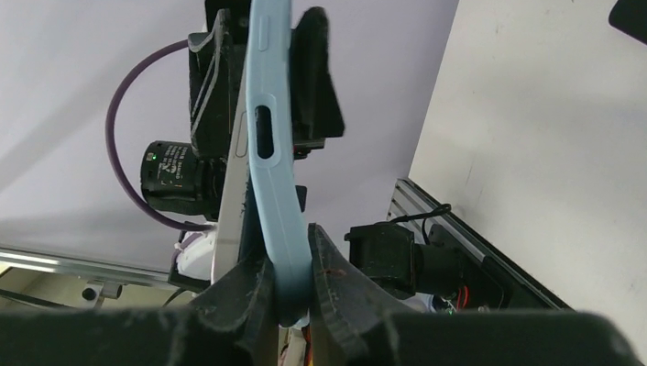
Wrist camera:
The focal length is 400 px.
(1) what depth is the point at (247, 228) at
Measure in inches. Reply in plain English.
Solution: The point at (247, 228) has a depth from the camera of 4.8 inches.
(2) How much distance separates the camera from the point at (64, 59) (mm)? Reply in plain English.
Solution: The depth of the point at (64, 59) is 675 millimetres.
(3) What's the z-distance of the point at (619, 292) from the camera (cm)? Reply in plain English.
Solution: In this image, the depth of the point at (619, 292) is roughly 30.9 centimetres.
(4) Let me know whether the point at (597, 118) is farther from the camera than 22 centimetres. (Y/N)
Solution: Y
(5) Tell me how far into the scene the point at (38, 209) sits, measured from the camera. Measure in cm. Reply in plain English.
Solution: The point at (38, 209) has a depth from the camera of 74.7 centimetres.
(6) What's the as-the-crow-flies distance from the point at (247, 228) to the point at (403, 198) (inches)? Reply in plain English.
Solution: Between the point at (247, 228) and the point at (403, 198), the distance is 26.2 inches.
